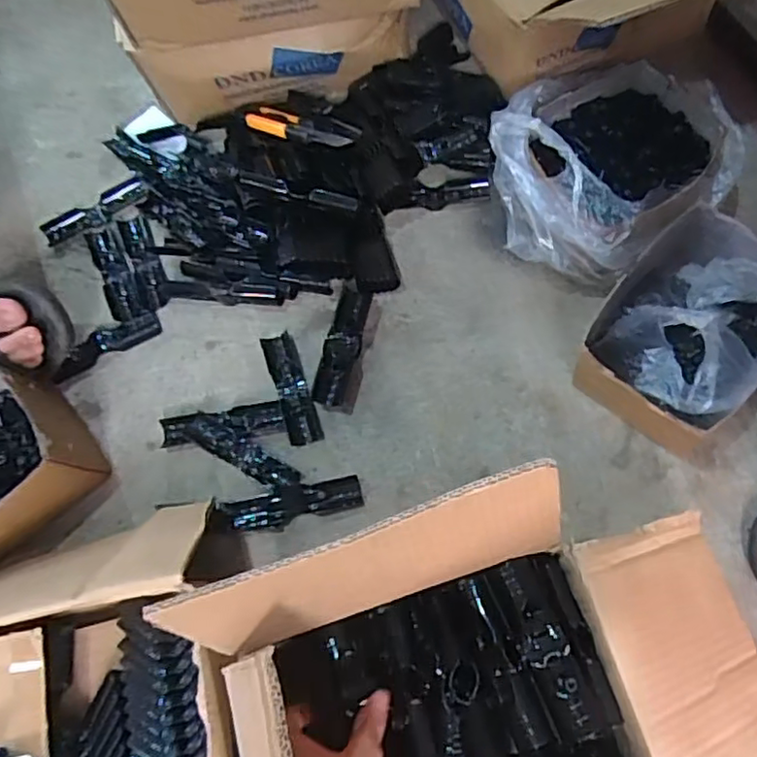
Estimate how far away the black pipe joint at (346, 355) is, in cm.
68.6
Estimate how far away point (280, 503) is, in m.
0.631
